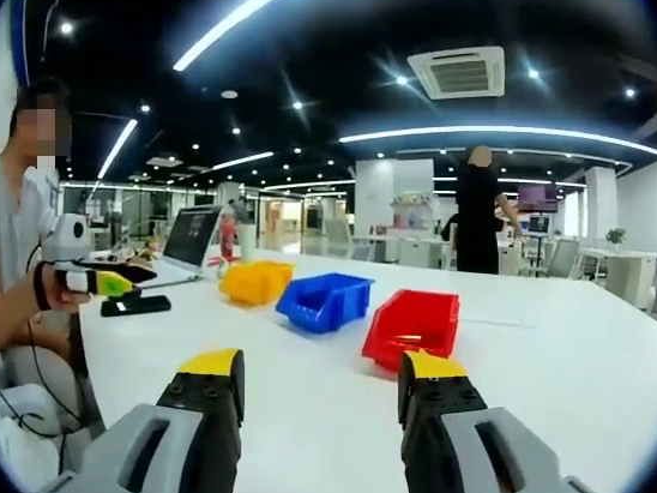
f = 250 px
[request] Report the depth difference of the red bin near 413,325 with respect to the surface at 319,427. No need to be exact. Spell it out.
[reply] Nine inches.
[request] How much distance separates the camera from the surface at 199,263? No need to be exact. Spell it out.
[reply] Twenty-nine inches.
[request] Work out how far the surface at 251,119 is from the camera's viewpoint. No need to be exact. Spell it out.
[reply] One hundred forty-one inches.
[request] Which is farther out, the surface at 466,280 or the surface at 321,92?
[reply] The surface at 321,92.
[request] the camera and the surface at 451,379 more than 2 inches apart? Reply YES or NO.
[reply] YES.
